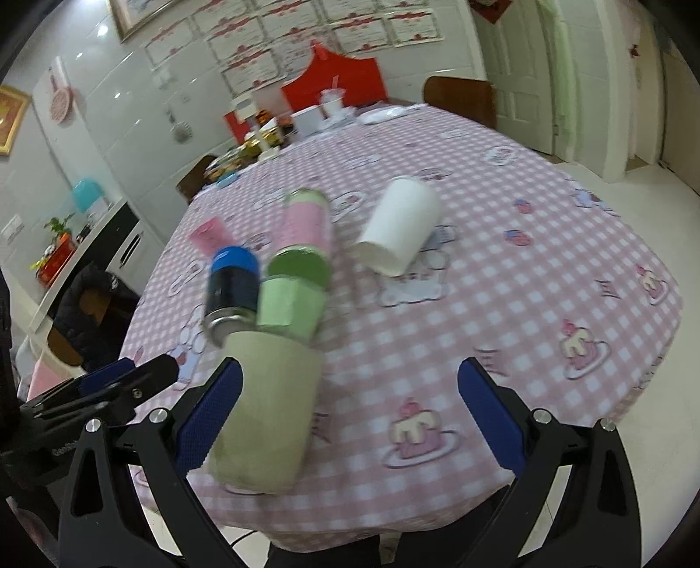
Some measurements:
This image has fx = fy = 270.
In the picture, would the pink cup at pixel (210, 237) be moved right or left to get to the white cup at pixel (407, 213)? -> right
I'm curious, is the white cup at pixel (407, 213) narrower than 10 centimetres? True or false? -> true
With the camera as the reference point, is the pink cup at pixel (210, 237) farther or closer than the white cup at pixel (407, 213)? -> farther
